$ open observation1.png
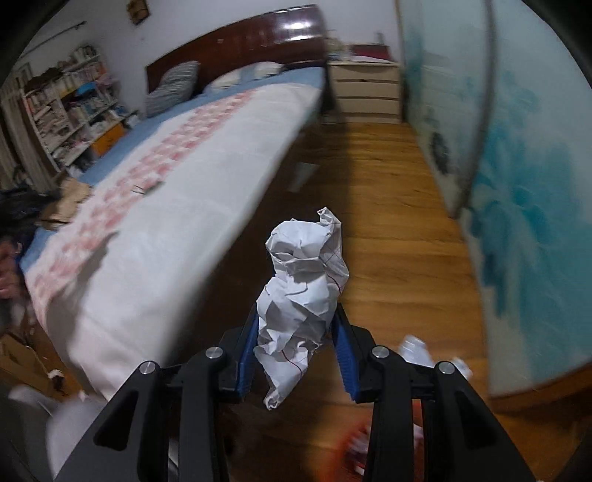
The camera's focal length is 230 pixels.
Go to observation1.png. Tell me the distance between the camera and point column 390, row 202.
It's 942 mm away.
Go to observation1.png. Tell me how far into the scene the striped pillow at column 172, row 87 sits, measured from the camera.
The camera is 1308 mm from the striped pillow at column 172, row 87.
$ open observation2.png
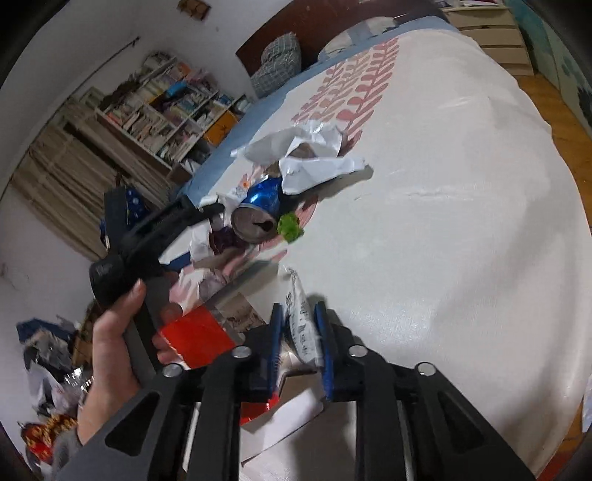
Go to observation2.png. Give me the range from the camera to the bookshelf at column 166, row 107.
Around 1752 mm.
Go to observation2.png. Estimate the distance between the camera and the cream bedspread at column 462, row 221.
It's 104 mm away.
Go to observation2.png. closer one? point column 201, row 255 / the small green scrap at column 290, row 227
The small green scrap at column 290, row 227, by the look of it.
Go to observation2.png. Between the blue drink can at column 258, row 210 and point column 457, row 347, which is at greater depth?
the blue drink can at column 258, row 210
